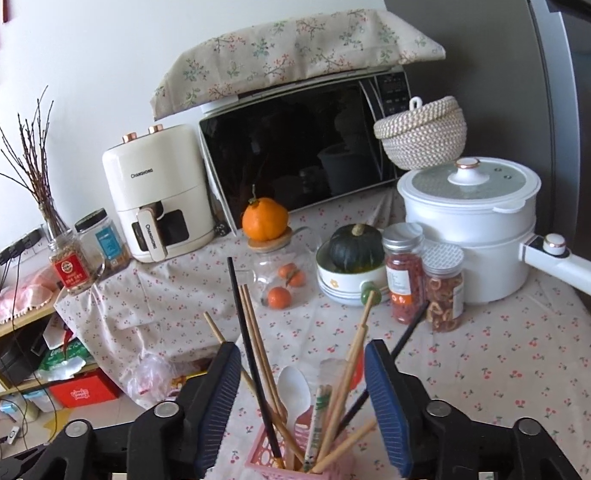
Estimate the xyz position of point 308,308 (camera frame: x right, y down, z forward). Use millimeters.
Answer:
(23, 124, 566)

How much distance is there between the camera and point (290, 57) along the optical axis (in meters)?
0.537

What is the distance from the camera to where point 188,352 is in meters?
0.720

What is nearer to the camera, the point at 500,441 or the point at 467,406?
the point at 500,441

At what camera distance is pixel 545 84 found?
415 millimetres

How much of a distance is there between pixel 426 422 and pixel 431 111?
0.503 meters

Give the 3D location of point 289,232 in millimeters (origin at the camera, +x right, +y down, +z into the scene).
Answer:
(-11, -14, 571)

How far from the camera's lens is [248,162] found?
624 millimetres

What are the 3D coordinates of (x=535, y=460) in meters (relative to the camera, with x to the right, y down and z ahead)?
(0.059, 0.052, 0.045)

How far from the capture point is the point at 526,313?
1.277ft

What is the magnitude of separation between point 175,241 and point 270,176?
0.267 m

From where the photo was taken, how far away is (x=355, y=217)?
2.473ft

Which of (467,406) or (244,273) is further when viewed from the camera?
(244,273)

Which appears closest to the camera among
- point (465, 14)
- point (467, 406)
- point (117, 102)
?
point (467, 406)

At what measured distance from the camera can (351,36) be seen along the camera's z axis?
54.3 cm

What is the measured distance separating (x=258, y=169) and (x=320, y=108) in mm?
180

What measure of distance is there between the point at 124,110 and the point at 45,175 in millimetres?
318

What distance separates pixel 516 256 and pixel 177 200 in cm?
66.9

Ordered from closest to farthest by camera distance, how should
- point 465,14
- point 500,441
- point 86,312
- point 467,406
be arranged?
1. point 500,441
2. point 467,406
3. point 465,14
4. point 86,312

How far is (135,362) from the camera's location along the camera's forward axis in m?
0.754

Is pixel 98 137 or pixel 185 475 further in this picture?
pixel 98 137

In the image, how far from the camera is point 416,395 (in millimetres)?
80

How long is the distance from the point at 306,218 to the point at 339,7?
2.367ft
